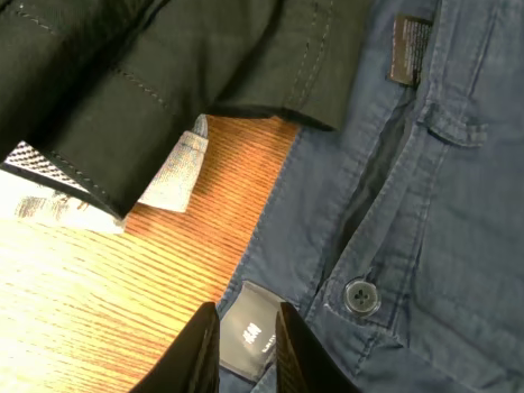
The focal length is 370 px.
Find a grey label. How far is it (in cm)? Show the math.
Location: (248, 319)
Edge pixels: (230, 370), (269, 292)
Size in pixels = √((269 - 230)² + (370 - 292)²) = 87 px
Actual size ≈ 4.2 cm
Depth = focal length × actual size / size in pixels = 370 × 4.2 / 87 = 17.9 cm
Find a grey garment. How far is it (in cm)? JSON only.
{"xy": [476, 243], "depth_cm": 18.8}
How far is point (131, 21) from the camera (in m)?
0.110
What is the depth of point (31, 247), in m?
0.165
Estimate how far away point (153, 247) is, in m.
0.172
